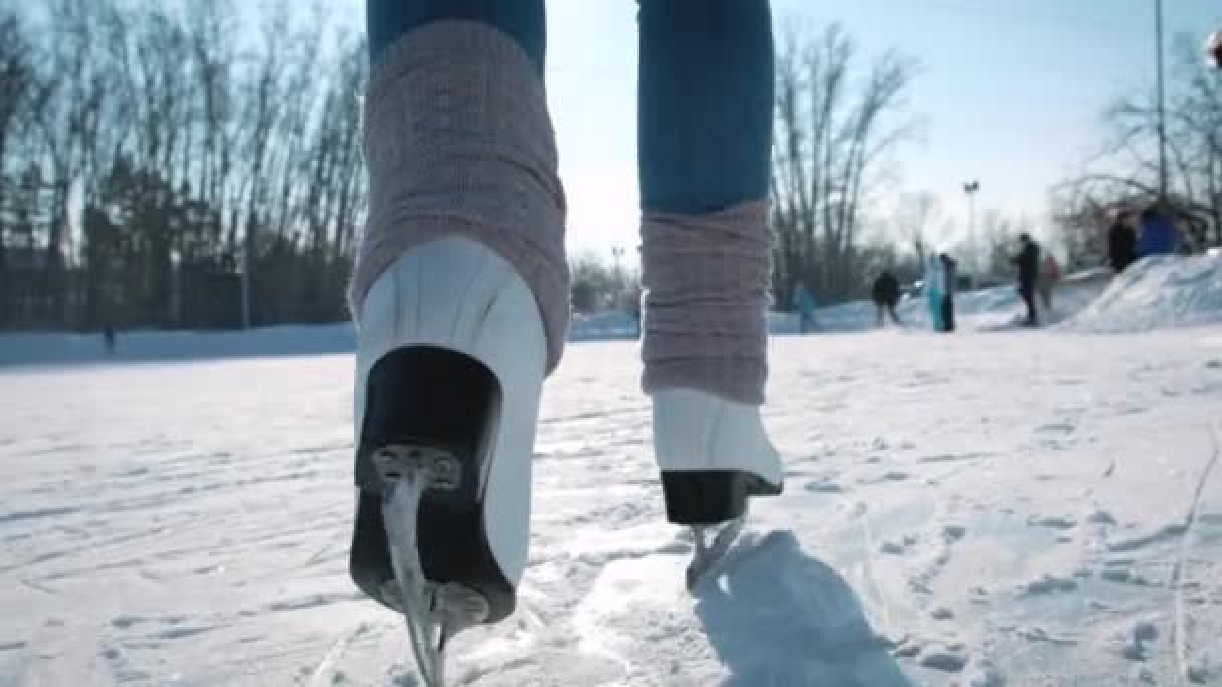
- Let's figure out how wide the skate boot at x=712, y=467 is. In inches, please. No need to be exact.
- It measures about 4 in.
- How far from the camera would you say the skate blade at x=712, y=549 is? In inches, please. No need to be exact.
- Somewhere near 39 in.
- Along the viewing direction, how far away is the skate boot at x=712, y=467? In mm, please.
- I'd say 949 mm.
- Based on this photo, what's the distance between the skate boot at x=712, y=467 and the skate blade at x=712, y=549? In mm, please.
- Estimated: 78 mm.
